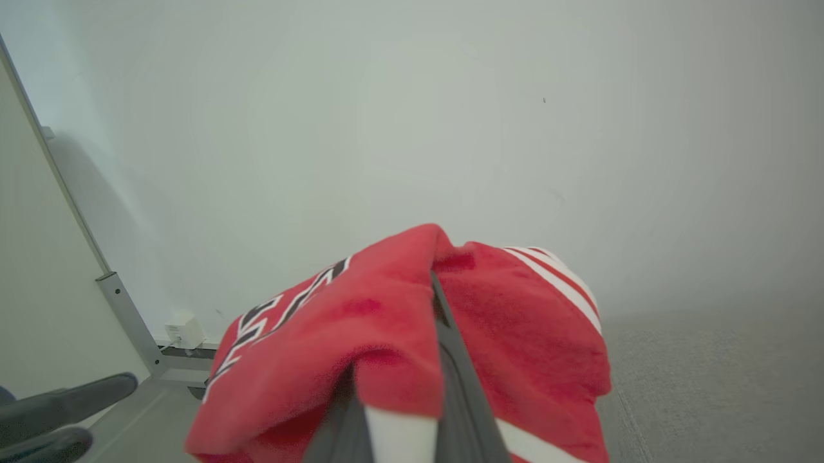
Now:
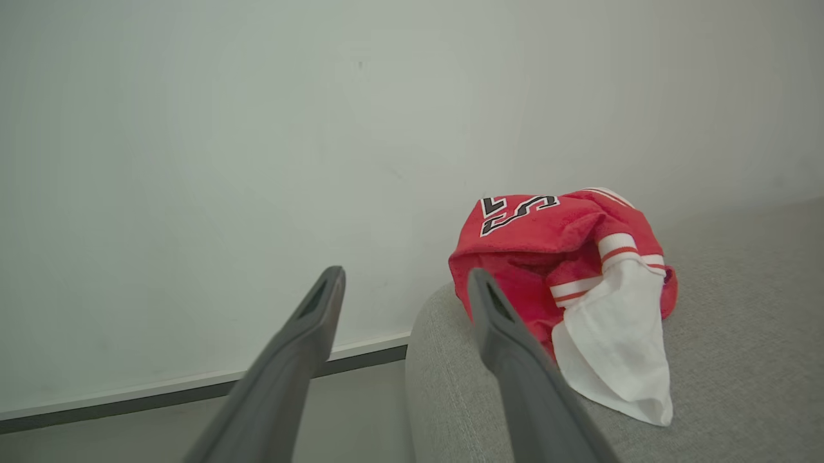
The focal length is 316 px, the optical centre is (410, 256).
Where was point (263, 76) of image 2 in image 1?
[460, 118]
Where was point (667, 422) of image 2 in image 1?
out of view
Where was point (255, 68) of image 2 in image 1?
[455, 112]
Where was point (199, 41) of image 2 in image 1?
[415, 92]
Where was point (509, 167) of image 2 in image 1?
[693, 202]
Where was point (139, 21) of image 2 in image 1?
[375, 78]
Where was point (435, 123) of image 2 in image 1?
[614, 157]
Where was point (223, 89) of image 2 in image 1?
[427, 128]
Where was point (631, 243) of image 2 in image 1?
moved
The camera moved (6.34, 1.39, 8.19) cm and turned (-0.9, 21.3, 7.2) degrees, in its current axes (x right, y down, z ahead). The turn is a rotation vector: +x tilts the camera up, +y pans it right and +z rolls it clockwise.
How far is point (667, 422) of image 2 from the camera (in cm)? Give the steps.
Same point in image 1: out of view, so can't triangulate
Depth by eye ≈ 16.9 cm
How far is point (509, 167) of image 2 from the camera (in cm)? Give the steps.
Same point in image 1: (693, 202)
Lens distortion: too large to triangulate
Depth by eye ≈ 55.6 cm
